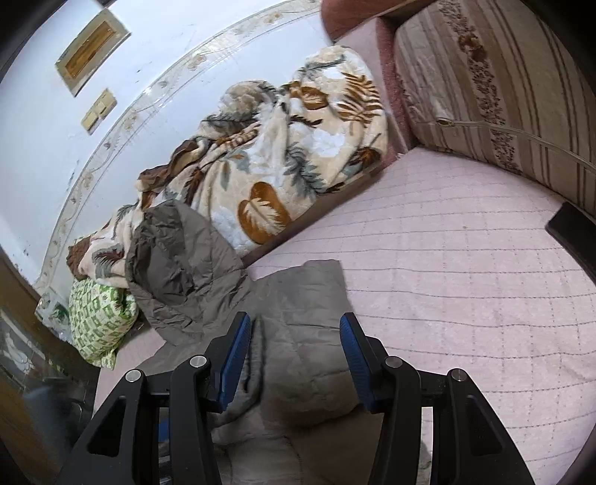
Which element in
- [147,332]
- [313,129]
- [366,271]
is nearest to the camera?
[366,271]

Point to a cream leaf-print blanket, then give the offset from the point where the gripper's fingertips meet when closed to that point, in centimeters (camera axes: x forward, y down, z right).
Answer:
[283, 149], offset (29.3, -25.0, -2.3)

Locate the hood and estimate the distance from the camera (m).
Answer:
(179, 269), 0.447 m

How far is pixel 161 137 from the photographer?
0.595m

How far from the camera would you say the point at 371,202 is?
0.416m

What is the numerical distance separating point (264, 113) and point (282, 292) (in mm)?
484

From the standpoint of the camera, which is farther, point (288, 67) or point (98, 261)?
point (288, 67)

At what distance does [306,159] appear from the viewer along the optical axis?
0.417m

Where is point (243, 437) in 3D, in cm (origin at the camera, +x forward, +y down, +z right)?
(18.8, 19.8, -5.6)

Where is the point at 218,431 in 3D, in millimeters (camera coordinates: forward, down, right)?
(198, 204, -89)

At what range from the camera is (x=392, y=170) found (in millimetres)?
455

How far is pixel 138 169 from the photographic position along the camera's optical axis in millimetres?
624

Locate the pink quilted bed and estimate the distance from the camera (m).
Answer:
(466, 284), 0.203 m

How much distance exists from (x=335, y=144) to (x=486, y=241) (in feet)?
1.091

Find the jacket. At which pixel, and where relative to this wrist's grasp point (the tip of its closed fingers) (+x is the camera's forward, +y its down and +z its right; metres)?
(298, 336), offset (0.100, 0.046, 0.003)

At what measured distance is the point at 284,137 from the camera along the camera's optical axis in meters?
0.428

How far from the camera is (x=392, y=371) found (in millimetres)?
66

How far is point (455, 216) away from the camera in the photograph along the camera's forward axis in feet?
0.885

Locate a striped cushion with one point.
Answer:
(484, 82)

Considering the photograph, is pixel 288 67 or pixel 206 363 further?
pixel 288 67

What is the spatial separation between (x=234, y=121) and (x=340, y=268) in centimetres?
49.2

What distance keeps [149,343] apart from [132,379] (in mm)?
637

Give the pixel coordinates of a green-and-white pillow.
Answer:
(97, 321)
